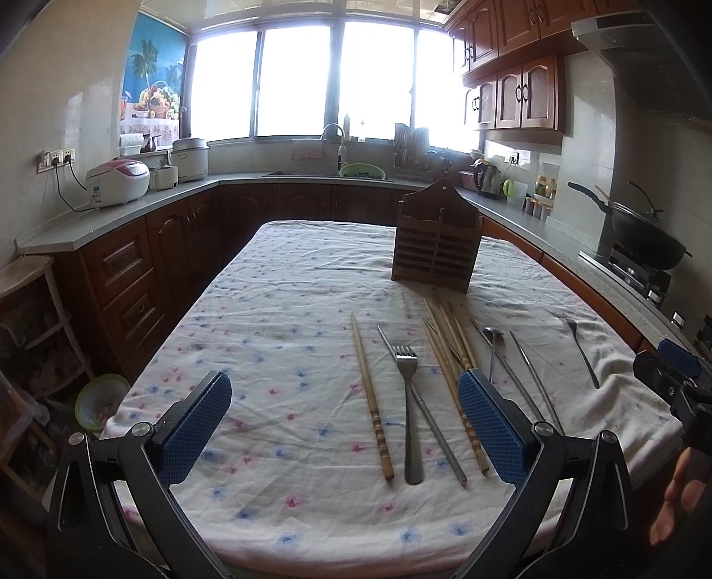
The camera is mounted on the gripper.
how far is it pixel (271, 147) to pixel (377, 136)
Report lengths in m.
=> 0.86 m.
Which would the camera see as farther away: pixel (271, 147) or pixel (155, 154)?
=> Pixel (271, 147).
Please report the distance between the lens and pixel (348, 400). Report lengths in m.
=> 0.25 m.
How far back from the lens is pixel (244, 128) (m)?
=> 1.97 m.
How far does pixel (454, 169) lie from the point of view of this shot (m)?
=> 1.80 m.
